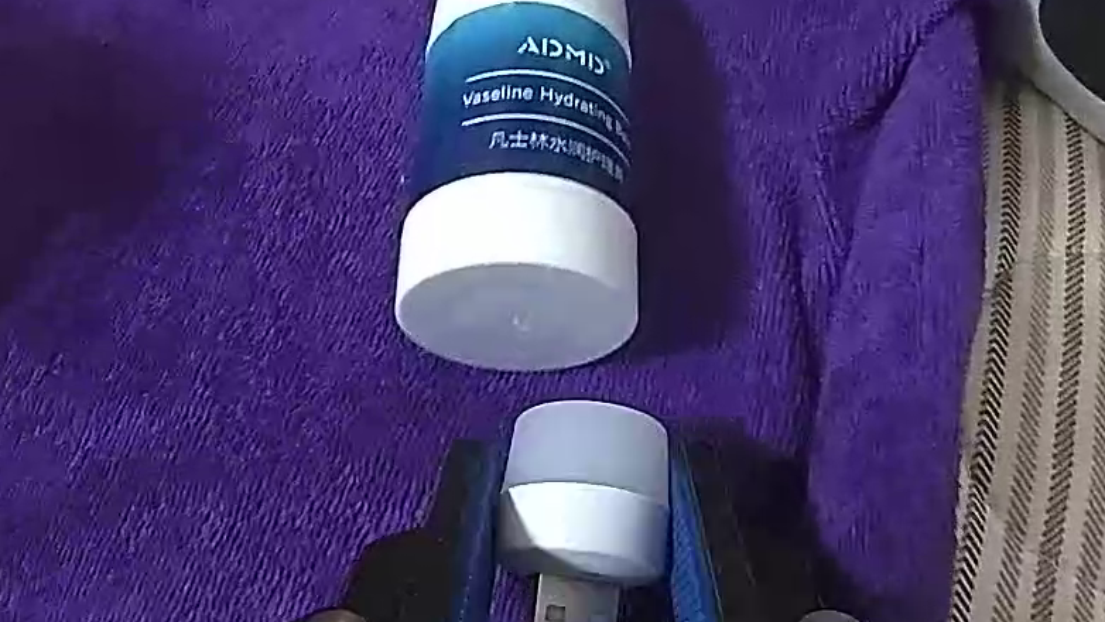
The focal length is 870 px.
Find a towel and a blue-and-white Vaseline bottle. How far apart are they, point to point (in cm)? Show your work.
Towel: pixel (58, 378), depth ≈ 14.0 cm
Blue-and-white Vaseline bottle: pixel (513, 236), depth ≈ 11.4 cm
Gap across the image ≈ 9.2 cm
Depth gap = 14.0 − 11.4 = 2.6 cm
Straight-line distance = √(gap across the image² + depth gap²) = √(9.2² + 2.6²) = 9.6 cm
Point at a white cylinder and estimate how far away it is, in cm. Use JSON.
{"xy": [584, 472], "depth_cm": 10.7}
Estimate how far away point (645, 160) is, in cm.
16.0
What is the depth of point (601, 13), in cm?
14.2
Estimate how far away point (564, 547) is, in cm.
10.3
